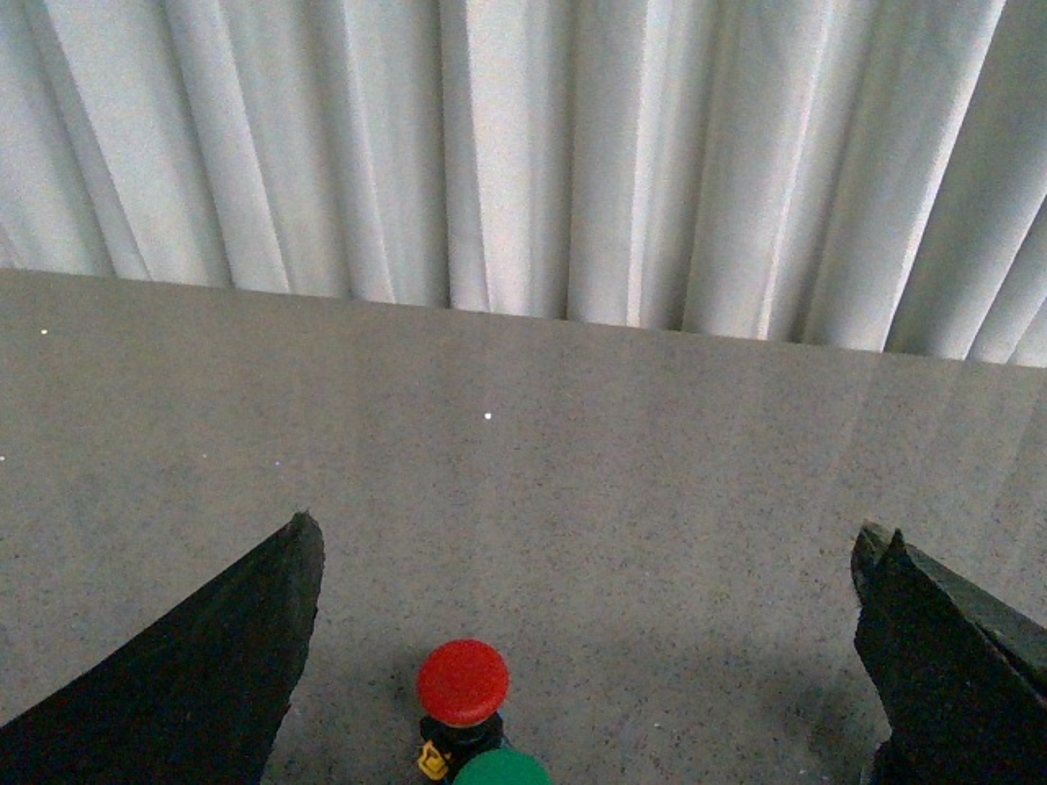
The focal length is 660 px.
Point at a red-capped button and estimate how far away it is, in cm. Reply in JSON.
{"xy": [463, 679], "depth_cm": 26.8}
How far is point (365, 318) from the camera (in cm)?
76.1
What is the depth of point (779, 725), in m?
0.33
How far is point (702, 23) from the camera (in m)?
0.56
